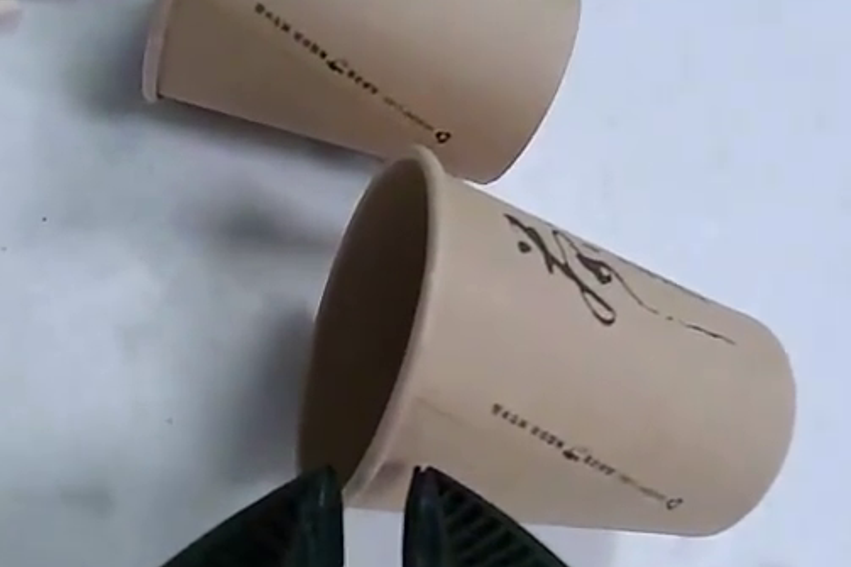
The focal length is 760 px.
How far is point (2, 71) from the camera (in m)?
0.191
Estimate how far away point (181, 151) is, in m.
0.196
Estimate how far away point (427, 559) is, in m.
0.117
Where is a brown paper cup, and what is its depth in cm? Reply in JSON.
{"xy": [498, 352], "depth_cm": 12.4}
